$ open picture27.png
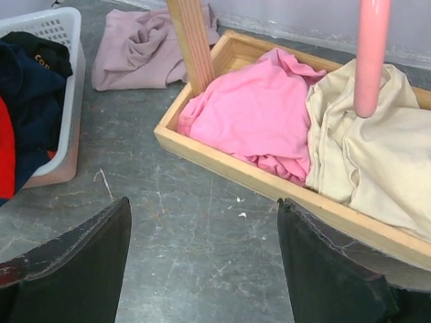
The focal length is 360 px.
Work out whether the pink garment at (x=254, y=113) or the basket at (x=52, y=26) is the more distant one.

basket

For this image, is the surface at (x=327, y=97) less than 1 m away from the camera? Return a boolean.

True

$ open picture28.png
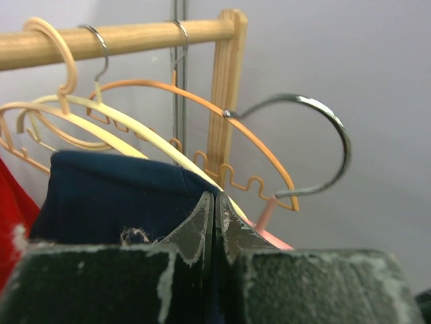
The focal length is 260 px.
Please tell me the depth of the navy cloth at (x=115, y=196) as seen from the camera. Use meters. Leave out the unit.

0.191

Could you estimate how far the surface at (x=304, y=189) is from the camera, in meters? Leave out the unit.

0.610

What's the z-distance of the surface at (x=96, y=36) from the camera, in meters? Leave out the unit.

0.246

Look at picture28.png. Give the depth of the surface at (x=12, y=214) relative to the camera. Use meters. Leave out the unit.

0.391

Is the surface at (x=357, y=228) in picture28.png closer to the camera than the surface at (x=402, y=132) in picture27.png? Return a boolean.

False

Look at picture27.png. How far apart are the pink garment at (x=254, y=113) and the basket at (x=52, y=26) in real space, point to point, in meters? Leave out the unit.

0.426

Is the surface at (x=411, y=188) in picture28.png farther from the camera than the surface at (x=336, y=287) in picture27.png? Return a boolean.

True

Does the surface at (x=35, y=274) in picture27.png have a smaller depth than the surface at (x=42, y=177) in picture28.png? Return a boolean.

True

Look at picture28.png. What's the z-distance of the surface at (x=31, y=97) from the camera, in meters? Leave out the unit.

0.444

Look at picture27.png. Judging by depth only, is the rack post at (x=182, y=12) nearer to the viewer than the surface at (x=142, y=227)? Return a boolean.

True

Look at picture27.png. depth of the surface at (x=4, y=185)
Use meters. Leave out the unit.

0.472

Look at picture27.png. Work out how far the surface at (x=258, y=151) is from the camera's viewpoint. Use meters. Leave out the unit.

0.514

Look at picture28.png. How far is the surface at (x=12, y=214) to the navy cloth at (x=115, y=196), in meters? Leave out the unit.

0.313

